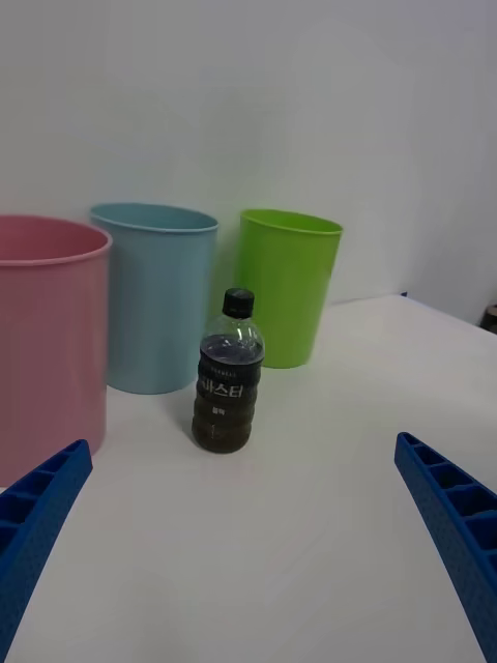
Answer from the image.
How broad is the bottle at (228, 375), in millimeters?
Approx. 67 mm.
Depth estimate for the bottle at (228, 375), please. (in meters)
Approx. 0.412 m.
